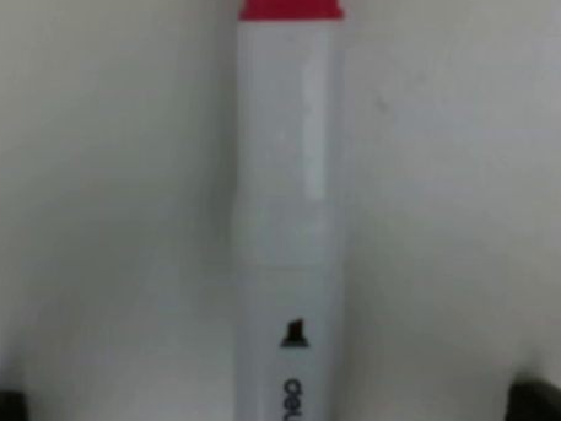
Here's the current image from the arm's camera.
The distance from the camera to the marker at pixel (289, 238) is 9.8 cm.
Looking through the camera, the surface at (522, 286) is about 11.6 cm away.
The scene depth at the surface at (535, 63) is 10.6 cm.
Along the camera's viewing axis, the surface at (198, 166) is 10.8 cm out.
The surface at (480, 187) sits 11.1 cm from the camera.
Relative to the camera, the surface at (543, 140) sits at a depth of 10.9 cm.
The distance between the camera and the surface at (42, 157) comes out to 10.7 cm.
